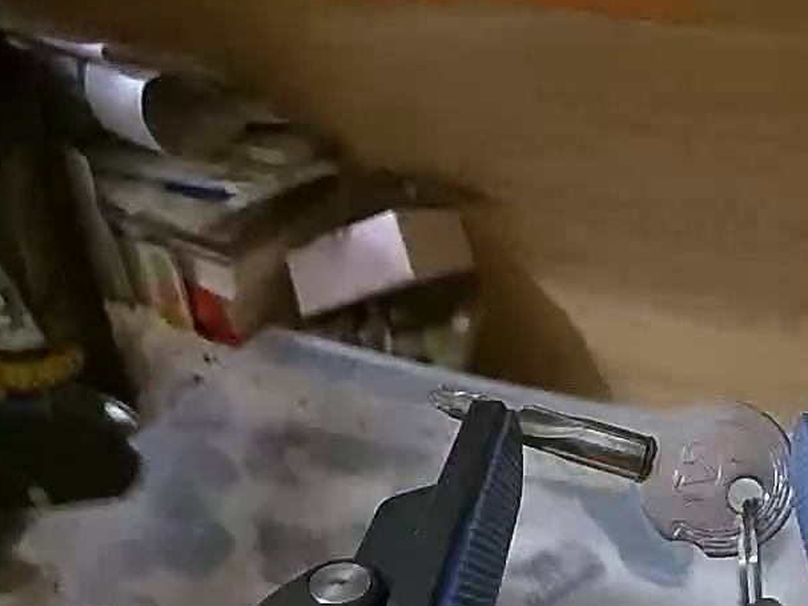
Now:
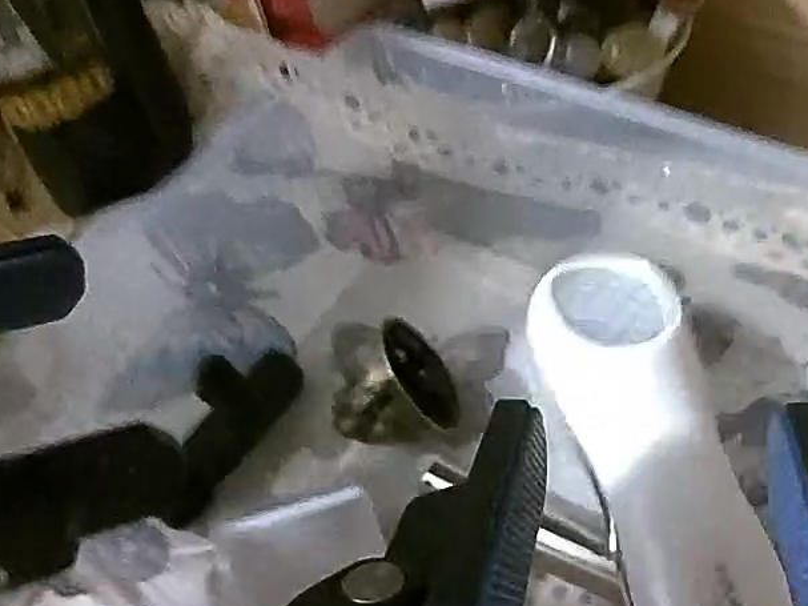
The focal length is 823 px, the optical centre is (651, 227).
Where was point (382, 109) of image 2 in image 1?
[277, 385]
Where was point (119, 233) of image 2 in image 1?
hidden
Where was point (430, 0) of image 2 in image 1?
[305, 312]
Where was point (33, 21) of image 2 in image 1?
[34, 310]
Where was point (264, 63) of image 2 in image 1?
[192, 352]
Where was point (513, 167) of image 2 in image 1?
[369, 422]
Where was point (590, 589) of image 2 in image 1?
out of view
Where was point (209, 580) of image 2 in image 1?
out of view
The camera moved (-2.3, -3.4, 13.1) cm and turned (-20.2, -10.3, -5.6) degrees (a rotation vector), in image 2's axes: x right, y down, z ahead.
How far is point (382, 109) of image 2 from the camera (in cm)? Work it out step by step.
Same point in image 1: (277, 385)
Lens distortion: too large to triangulate
Depth by eye ~ 26.6 cm
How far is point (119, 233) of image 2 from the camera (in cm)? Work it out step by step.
Same point in image 1: hidden, so can't triangulate
Depth by eye ~ 25.0 cm
